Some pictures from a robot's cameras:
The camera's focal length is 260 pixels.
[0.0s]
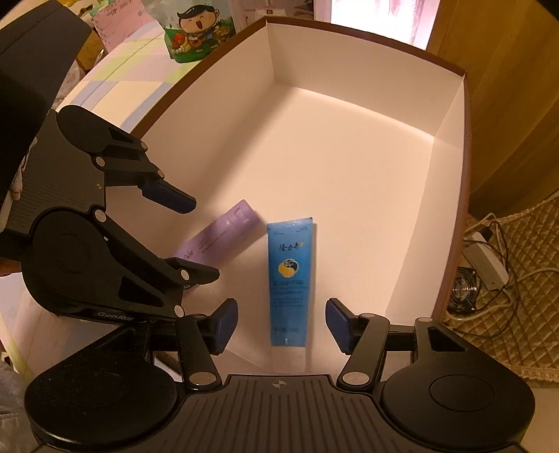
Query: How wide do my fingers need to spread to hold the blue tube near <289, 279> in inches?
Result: ~1.4 in
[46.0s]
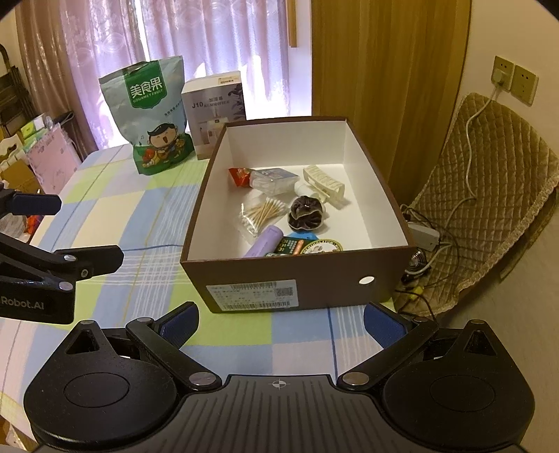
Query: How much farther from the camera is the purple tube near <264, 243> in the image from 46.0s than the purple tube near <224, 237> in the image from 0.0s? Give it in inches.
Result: 5.4 in
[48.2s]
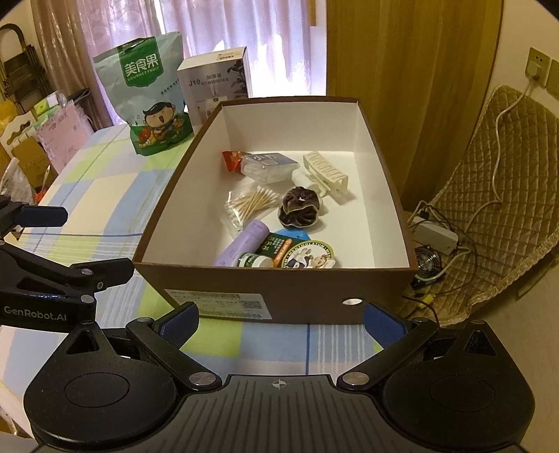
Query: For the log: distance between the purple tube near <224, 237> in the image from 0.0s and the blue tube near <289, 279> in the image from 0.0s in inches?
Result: ~2.7 in
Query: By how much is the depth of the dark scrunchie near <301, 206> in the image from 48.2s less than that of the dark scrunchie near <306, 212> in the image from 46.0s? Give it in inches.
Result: 2.1 in
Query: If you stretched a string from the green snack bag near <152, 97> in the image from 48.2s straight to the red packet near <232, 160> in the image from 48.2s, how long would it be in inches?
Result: ~9.4 in
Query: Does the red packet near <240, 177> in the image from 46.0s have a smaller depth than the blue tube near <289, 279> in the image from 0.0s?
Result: No
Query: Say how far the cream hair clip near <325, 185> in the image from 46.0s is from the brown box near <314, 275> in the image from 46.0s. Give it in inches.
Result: ~8.2 in
